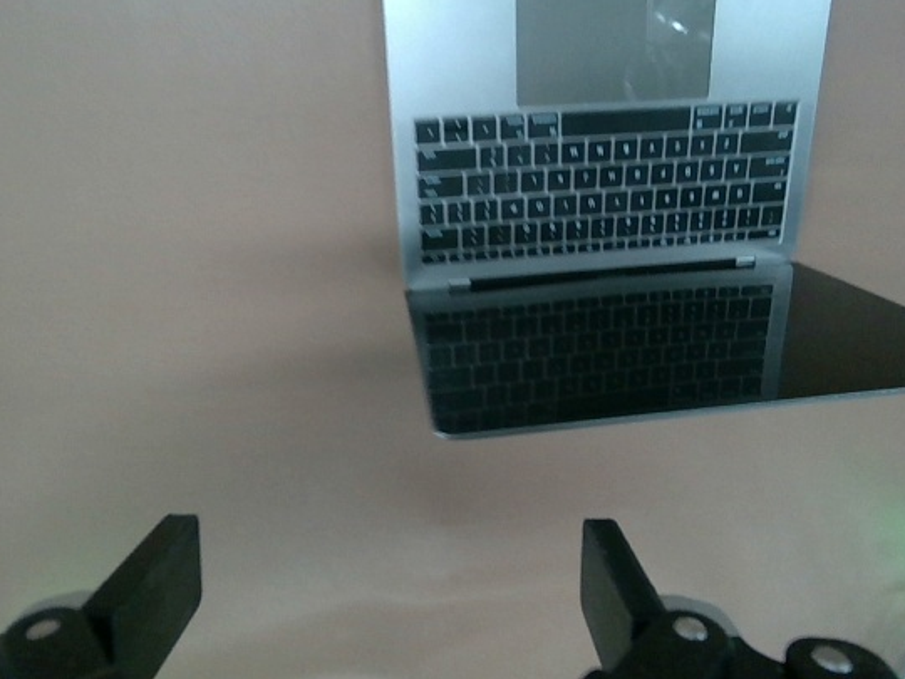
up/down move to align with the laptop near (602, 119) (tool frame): 151 millimeters up
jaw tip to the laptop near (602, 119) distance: 354 millimeters
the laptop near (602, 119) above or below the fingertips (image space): above
